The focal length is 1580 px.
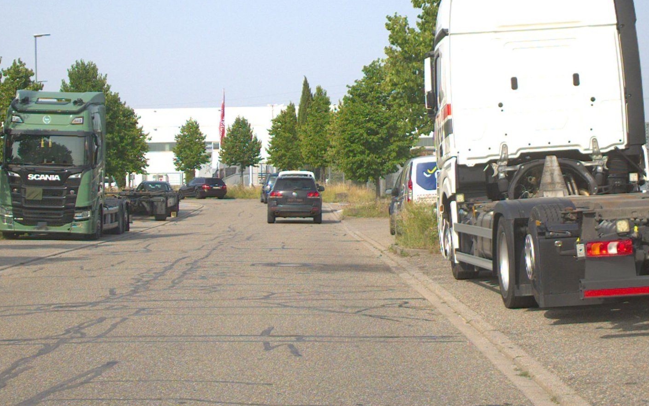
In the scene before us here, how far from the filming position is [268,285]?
66.8ft

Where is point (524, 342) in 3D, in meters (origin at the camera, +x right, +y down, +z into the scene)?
(1.67, 1.16, 13.22)

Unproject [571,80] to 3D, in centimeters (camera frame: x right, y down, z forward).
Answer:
(308, -152, 1973)

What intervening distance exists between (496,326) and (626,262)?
6.78ft

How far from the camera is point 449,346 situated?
519 inches

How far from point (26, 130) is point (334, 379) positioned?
30.0 meters

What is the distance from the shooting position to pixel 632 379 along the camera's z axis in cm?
1062

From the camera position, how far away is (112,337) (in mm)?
13776

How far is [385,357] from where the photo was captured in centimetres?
1244

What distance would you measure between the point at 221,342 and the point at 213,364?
59.4 inches

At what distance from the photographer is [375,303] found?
17.5 metres

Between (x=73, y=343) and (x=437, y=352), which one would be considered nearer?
(x=437, y=352)

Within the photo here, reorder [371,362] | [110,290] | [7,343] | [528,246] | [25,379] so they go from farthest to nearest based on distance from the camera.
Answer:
[110,290] > [528,246] > [7,343] > [371,362] > [25,379]

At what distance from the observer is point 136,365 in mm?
11759

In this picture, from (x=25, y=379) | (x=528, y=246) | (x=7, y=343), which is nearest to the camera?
(x=25, y=379)

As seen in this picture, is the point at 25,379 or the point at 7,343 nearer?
the point at 25,379

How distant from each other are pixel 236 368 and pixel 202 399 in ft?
4.89

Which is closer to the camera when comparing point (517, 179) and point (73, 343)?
point (73, 343)

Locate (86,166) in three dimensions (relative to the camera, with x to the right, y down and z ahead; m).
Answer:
(-6.04, -0.91, 39.99)

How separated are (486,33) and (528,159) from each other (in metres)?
1.65

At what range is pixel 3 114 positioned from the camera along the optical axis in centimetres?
3955

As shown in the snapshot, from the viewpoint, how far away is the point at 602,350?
1238cm

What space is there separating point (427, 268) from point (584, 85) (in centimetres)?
470
